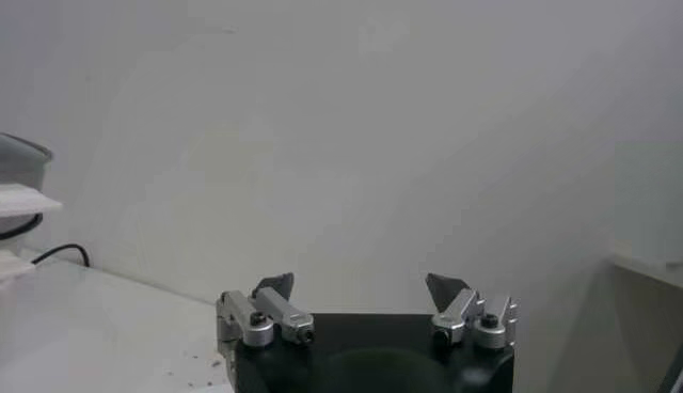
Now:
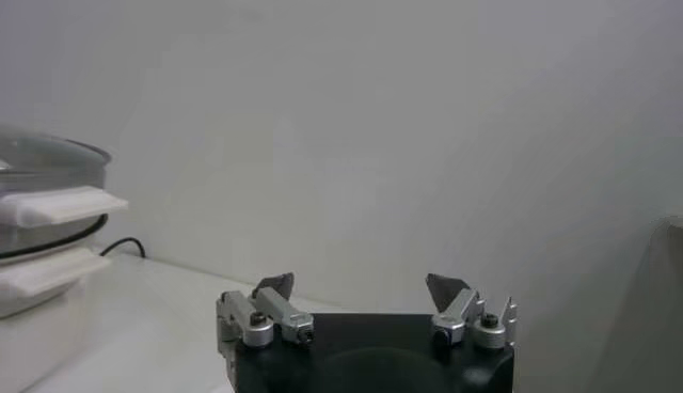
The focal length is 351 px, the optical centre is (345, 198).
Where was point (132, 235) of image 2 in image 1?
[75, 242]
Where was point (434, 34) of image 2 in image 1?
[403, 64]
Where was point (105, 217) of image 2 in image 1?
[39, 217]
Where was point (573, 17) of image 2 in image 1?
[530, 61]
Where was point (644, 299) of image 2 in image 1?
[589, 333]
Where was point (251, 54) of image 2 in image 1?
[222, 67]
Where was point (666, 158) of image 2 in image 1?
[610, 198]
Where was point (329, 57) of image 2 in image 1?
[299, 76]
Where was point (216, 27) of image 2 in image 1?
[188, 36]
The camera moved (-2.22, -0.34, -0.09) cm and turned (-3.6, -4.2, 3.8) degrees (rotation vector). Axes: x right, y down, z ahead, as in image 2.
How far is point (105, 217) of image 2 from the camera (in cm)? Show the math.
Same point in image 1: (39, 217)
Lens distortion: small
Without the rotation = (39, 217) rotated by (3.6, 4.2, -3.8) degrees = (84, 213)
Shift in x = 84 - 105 = -21 px
Pixels from centre = 84 - 345 = -261 px
Depth = (focal length × move right - pixels from centre × move ahead) / shift = (351 × (-2.22) - (-261) × (-0.09)) / (-21) = (-779.22 - 23.49) / (-21) = -802.71 / (-21) = 38.2 cm
